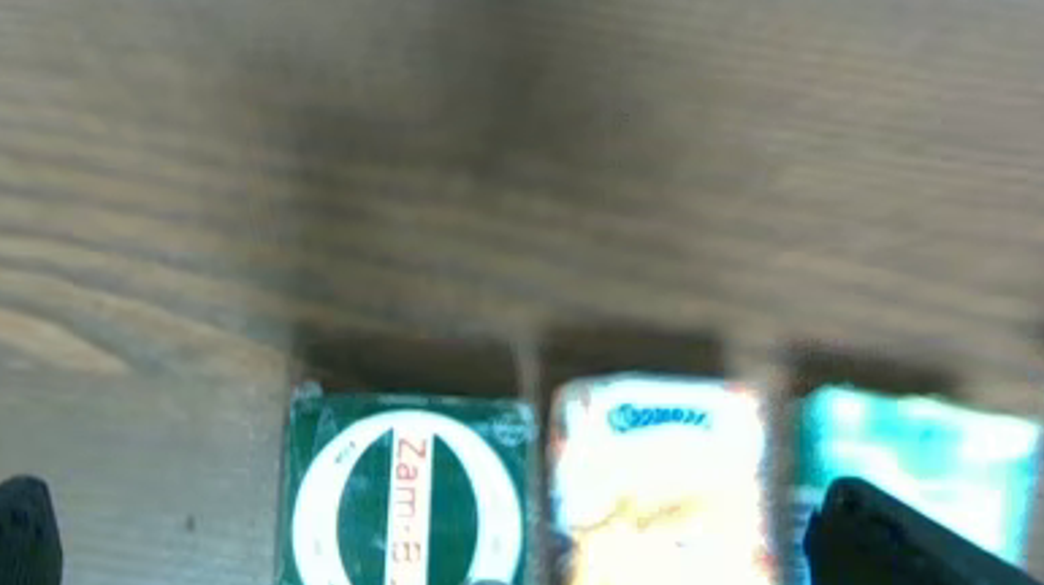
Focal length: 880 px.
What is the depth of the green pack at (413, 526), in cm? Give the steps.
Real span ≈ 6.0 cm
Endpoints: (281, 522), (527, 530)
Apparent span = √((527 − 281)² + (530 − 522)²) = 246 px
Depth = focal length × real span ÷ apparent span = 880 × 6.0 ÷ 246 = 21.5 cm
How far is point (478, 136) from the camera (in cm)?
26.7
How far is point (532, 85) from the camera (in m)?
0.272
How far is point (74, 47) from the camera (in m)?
0.268
